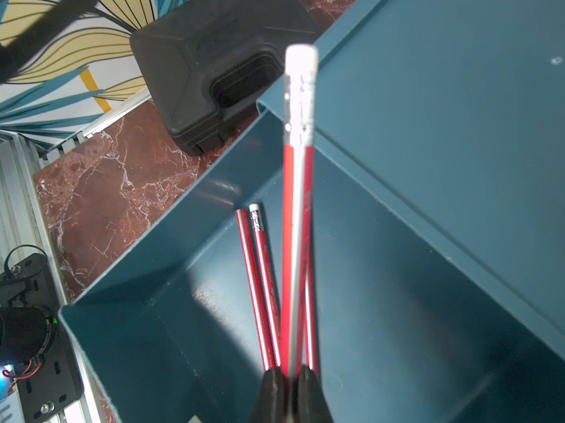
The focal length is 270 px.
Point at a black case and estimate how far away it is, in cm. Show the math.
Position in the image: (209, 54)
Edge pixels: (153, 102), (308, 12)
Apparent size = √((308 − 153)² + (102 − 12)²) = 179 px
Actual size ≈ 22.7 cm
Distance = focal length × actual size / apparent size = 270 × 22.7 / 179 = 34.2 cm
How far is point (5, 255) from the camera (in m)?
0.396
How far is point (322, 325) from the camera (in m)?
0.175
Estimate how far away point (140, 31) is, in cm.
38.3
